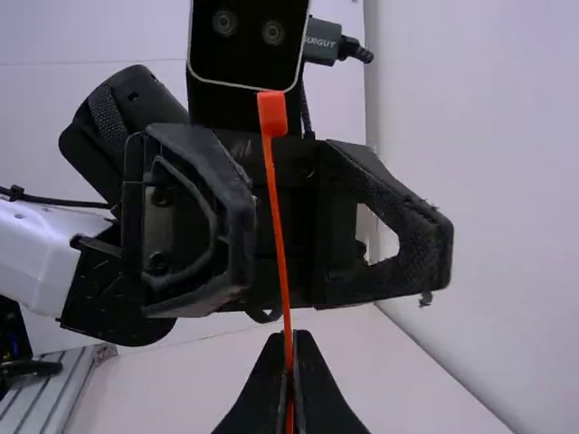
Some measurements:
**please estimate depth for point (349,129)
A: 30.5 cm
B: 79.5 cm
C: 49.2 cm**
B

**quick q: point (12,274) under 50 cm from the cam?
A: No
B: Yes**
B

**From the camera's point of view, is point (526,391) or point (109,15) farther away?
A: point (526,391)
B: point (109,15)**
B

**Determine whether point (103,253) or point (71,372) is closer to the camera.
A: point (71,372)
B: point (103,253)**
B

**Tell me the distance from the viewpoint to point (329,86).
A: 36.1 cm
B: 160.2 cm
C: 76.1 cm
D: 17.2 cm**
C

**Determine the distance from point (329,86) to point (349,129).
A: 18.6 cm
B: 3.2 cm
C: 10.4 cm
D: 5.8 cm**
C

